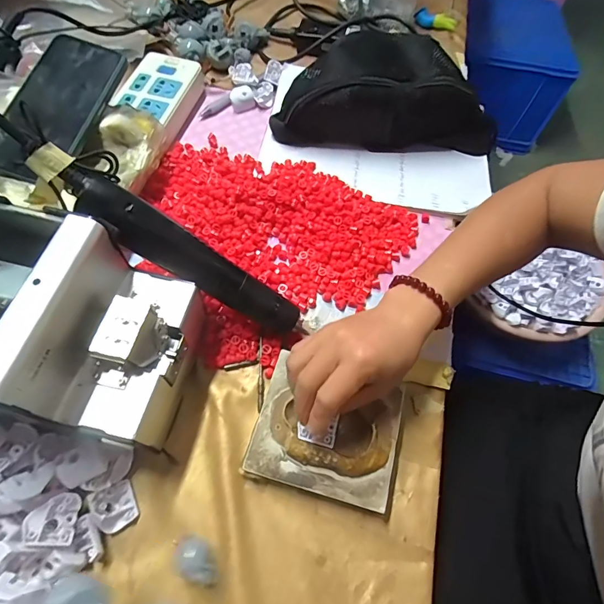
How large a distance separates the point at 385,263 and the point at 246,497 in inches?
10.31

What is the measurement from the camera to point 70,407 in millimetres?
284

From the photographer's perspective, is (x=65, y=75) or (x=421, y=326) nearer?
(x=421, y=326)

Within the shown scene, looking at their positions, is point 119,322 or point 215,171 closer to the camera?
point 119,322

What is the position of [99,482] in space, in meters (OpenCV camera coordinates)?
(-0.153, 0.135, 0.315)

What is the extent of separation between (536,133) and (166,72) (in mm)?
1857

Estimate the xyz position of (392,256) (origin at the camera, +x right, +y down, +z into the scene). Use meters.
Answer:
(0.101, -0.052, 0.442)

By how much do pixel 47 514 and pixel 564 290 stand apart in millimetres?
847

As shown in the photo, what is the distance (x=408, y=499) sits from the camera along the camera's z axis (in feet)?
1.123

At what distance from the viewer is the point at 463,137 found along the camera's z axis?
514 millimetres

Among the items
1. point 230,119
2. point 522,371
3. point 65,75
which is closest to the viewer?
point 65,75

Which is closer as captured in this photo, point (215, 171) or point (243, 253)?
point (243, 253)

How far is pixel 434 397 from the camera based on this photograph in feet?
1.242

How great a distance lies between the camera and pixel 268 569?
311 mm

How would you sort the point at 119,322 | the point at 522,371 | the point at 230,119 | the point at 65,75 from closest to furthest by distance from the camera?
the point at 119,322
the point at 65,75
the point at 230,119
the point at 522,371

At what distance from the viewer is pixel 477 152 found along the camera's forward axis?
1.749 feet

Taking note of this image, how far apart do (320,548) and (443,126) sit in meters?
0.484

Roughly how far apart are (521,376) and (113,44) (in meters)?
0.939

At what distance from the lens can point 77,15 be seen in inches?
23.29

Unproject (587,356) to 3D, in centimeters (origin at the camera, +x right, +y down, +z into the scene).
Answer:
(62.0, 11.7, 85.1)

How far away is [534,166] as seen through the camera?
1.898 meters

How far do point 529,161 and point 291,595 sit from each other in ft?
6.949

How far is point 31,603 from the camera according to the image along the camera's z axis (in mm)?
266
